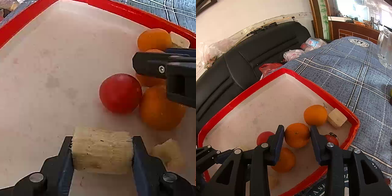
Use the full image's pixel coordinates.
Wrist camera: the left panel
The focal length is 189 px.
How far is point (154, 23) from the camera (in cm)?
20.8
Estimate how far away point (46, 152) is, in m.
0.122
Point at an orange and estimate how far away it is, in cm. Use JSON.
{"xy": [161, 110], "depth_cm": 12.7}
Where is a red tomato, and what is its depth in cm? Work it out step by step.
Pixel: (120, 93)
Opposite edges: (99, 93), (142, 93)
Apparent span = 142 - 99 = 43 px
Physical span ≈ 3.2 cm
Distance = focal length · physical span / apparent span = 189 · 3.2 / 43 = 14.1 cm
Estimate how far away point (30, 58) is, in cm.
16.8
